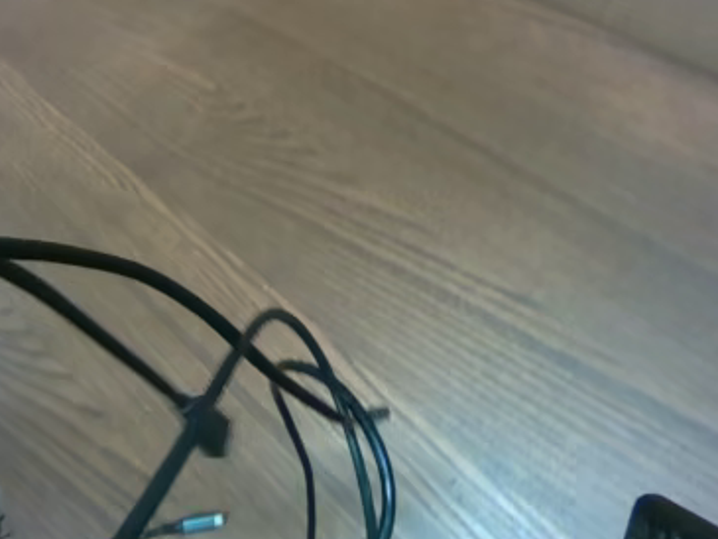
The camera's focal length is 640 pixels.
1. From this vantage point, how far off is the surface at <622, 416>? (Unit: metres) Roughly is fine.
0.44 m
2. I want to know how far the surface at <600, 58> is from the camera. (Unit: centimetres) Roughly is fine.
58 cm
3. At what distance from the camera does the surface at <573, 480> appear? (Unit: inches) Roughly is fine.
17 in
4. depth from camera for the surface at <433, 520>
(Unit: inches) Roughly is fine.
17 in
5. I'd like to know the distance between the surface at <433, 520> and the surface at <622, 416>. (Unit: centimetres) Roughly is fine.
15 cm
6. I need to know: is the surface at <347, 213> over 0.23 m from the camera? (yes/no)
yes
